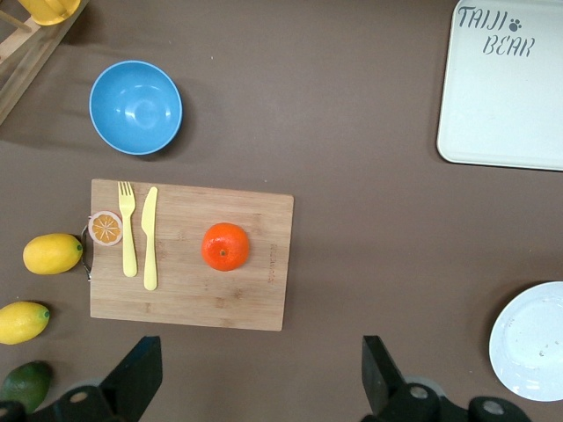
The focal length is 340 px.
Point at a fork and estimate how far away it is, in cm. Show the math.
Location: (126, 191)
Edge pixels: (126, 182), (130, 276)
Apparent size = sqrt((130 - 126)^2 + (276 - 182)^2) = 94 px
Actual size ≈ 15.7 cm
Distance from the camera = focal length * actual size / apparent size = 340 * 15.7 / 94 = 56.8 cm
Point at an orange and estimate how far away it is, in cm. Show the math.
Location: (225, 245)
Edge pixels: (225, 222), (225, 271)
Apparent size = 271 - 222 = 49 px
Actual size ≈ 7.5 cm
Distance from the camera = focal length * actual size / apparent size = 340 * 7.5 / 49 = 52.0 cm
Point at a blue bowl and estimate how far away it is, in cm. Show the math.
Location: (135, 101)
Edge pixels: (135, 61), (135, 154)
Apparent size = 154 - 61 = 93 px
Actual size ≈ 13.6 cm
Distance from the camera = focal length * actual size / apparent size = 340 * 13.6 / 93 = 49.7 cm
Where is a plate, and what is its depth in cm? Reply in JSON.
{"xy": [526, 336], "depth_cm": 61.2}
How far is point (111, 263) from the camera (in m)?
0.569
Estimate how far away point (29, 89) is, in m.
0.541
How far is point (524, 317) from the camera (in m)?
0.606
